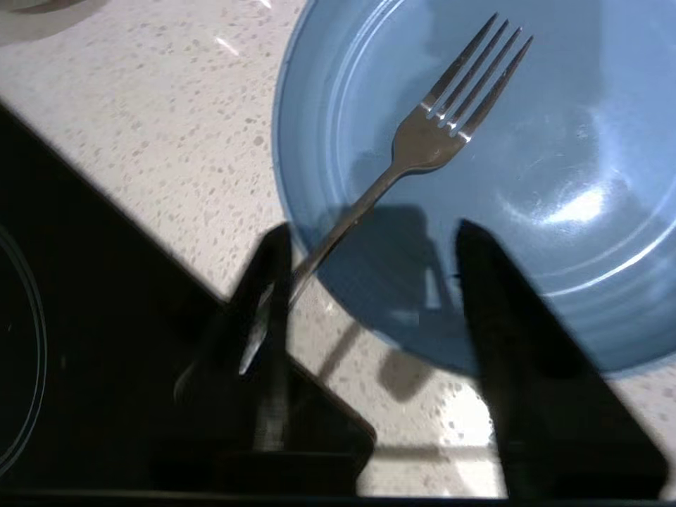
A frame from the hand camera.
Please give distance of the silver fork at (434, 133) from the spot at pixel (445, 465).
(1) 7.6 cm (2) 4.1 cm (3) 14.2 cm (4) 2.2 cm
3

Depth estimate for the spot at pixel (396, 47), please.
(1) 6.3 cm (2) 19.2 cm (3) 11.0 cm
2

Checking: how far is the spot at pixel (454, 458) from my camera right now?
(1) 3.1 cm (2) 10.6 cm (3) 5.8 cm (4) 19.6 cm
4

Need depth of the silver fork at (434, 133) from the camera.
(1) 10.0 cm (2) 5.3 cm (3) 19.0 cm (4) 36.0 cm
3

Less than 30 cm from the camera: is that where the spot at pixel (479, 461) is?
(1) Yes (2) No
1

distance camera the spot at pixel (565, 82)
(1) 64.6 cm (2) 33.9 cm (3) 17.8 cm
3

